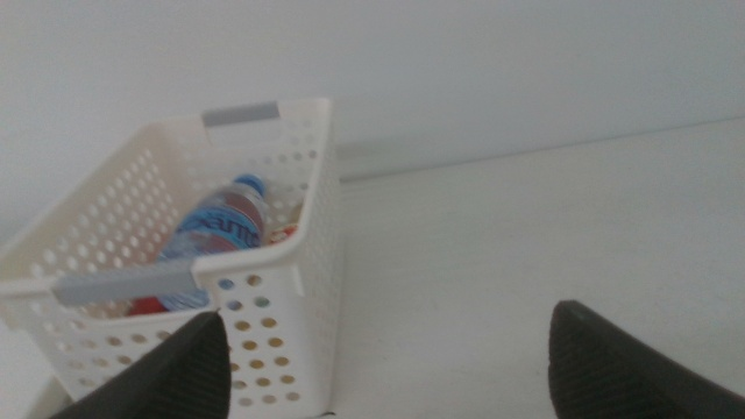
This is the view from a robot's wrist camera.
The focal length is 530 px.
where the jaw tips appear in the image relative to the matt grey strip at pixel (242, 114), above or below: below
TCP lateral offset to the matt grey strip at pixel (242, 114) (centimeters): 12.2 left
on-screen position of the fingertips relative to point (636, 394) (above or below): above
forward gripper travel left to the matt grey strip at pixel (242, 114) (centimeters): 38.7
